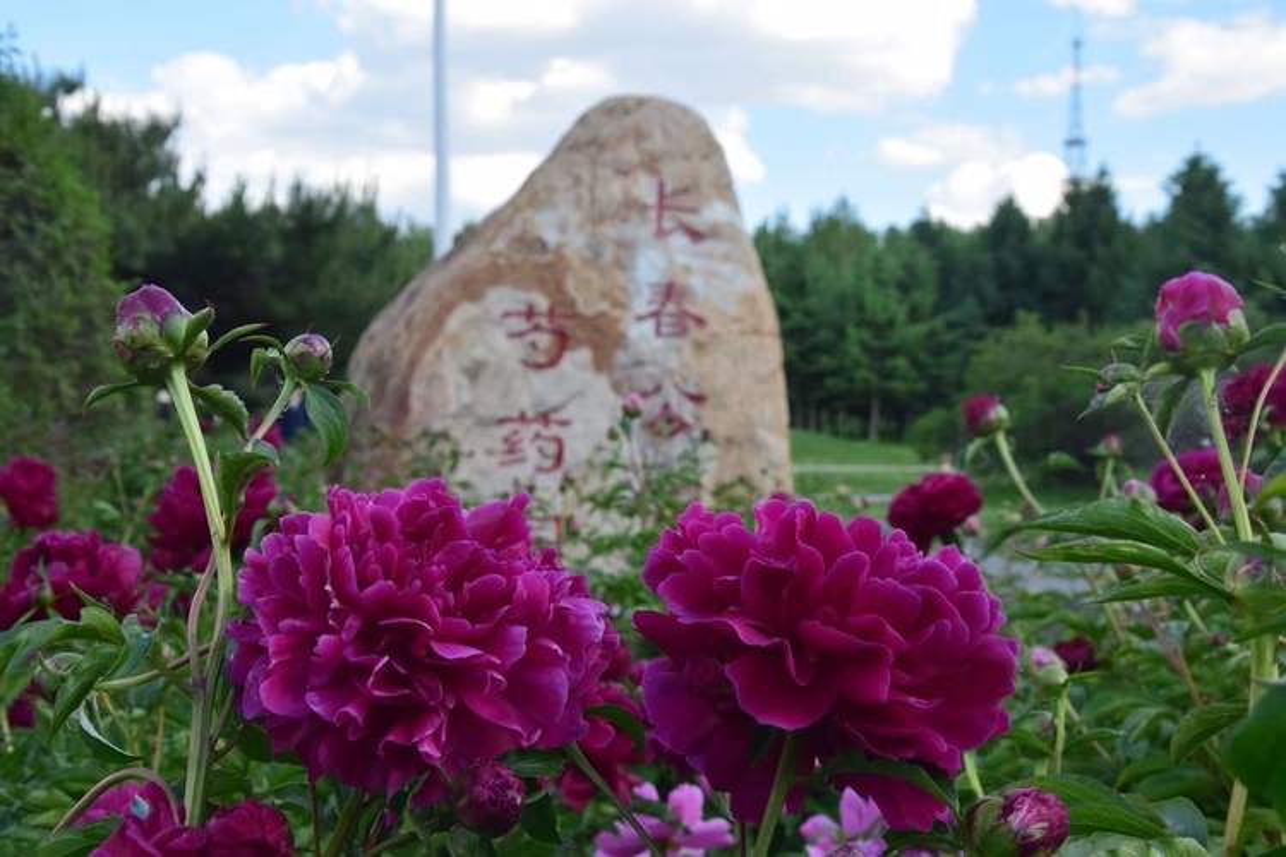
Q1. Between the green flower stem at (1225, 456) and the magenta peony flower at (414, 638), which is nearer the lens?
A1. the magenta peony flower

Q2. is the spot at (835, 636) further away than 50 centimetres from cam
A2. yep

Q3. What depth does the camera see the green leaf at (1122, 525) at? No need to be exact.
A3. 74 centimetres

